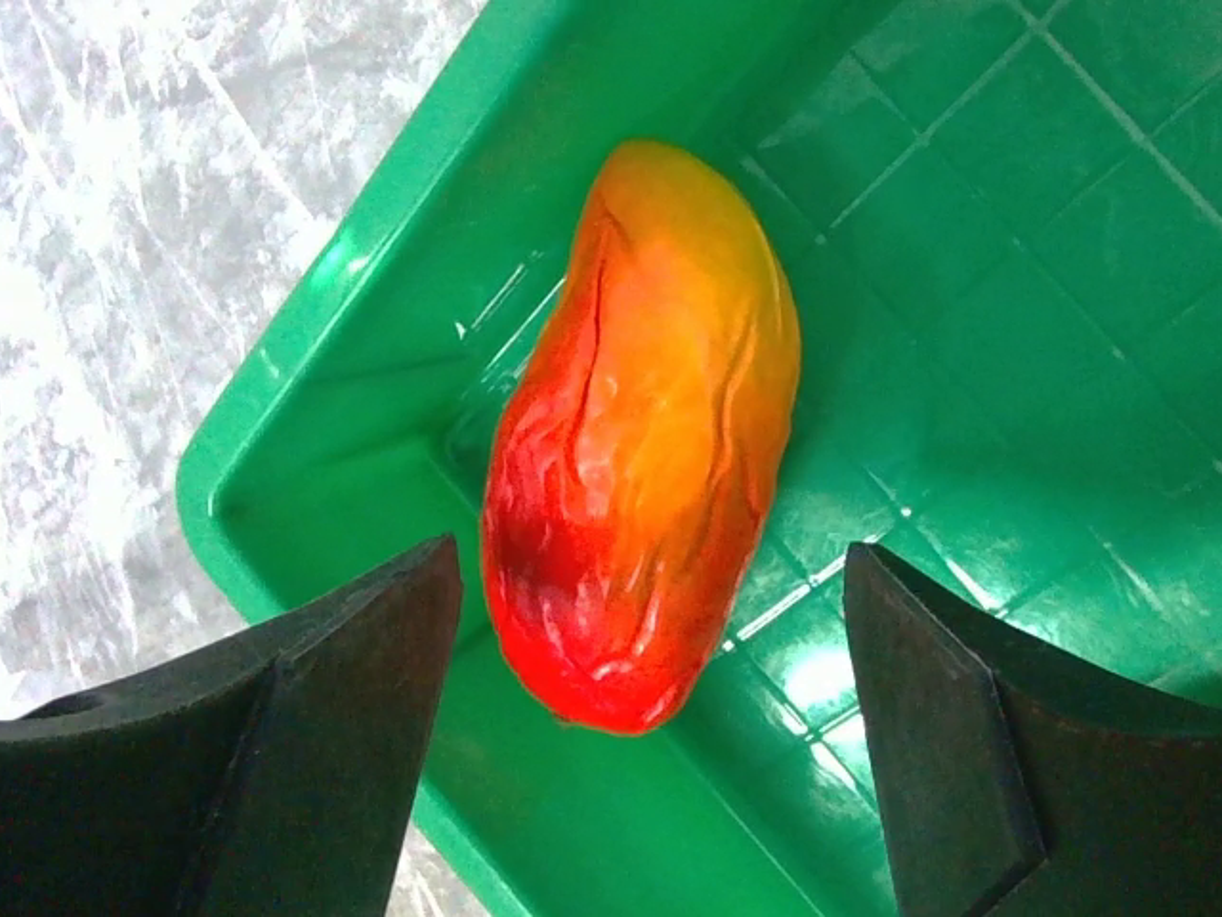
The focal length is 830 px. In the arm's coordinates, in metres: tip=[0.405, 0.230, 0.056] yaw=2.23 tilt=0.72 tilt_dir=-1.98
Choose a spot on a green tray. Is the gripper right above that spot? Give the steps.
Green tray: at (1117, 201)
Going straight down, the gripper lands at: (653, 558)
Gap right in the picture ≈ 0.071 m
Gap up in the picture ≈ 0.062 m
Picture right, in the arm's axes = (cos(yaw), sin(yaw)) = (cos(2.23), sin(2.23)) = (-0.612, 0.790)
Picture up, in the arm's axes = (-sin(yaw), cos(yaw)) = (-0.790, -0.612)
Move = gap right × picture right + gap up × picture up = 0.071 × (-0.612, 0.790) + 0.062 × (-0.790, -0.612) = (-0.092, 0.018) m
Target = tip + move = (0.405, 0.230) + (-0.092, 0.018) = (0.313, 0.248) m
Distance to move = √((-0.092)² + 0.018²) = 0.094 m
Lined up (within 0.02 m)? 0.094 ≥ 0.02, so no
